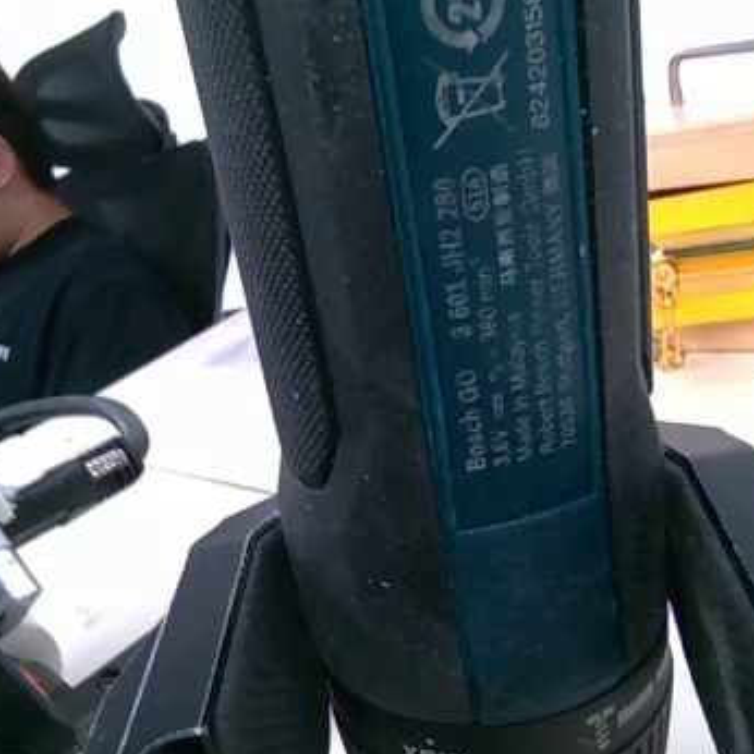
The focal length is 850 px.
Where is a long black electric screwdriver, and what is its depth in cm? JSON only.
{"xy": [419, 90], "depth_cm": 5.8}
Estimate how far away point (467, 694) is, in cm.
7.6
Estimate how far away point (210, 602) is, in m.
0.073
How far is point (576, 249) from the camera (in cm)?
6.4
